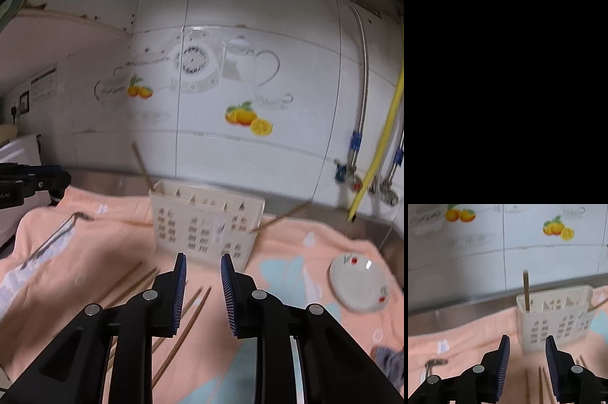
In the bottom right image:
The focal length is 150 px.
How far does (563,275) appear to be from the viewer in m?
0.43

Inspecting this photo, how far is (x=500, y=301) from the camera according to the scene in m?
0.39

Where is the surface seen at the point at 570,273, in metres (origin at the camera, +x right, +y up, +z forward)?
(0.189, 0.094, 0.438)

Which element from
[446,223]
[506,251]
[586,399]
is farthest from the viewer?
[506,251]

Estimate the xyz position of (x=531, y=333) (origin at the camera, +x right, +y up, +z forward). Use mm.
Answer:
(50, -62, 319)

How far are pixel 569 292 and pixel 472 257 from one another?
0.25m

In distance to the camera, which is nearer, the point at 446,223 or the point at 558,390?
the point at 558,390

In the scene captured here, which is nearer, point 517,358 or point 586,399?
point 586,399

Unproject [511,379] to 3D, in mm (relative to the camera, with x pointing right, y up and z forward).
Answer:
(5, -168, 316)

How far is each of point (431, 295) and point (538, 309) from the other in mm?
268

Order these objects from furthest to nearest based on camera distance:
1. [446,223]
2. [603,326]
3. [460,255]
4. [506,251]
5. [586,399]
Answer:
[603,326] > [506,251] > [460,255] > [446,223] > [586,399]

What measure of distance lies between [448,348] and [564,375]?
36.5 centimetres

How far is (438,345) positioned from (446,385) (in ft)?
1.17

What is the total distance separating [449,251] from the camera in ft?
1.02

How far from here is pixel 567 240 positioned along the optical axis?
372 mm

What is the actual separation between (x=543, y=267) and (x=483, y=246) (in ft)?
0.57

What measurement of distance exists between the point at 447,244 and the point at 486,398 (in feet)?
1.04

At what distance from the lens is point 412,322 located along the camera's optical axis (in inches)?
13.67

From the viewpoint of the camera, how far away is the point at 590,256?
42.3 cm

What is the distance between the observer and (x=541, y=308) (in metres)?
0.35

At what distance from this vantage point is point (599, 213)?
1.118 ft

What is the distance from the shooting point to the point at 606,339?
376 mm

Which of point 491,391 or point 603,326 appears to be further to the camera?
point 603,326
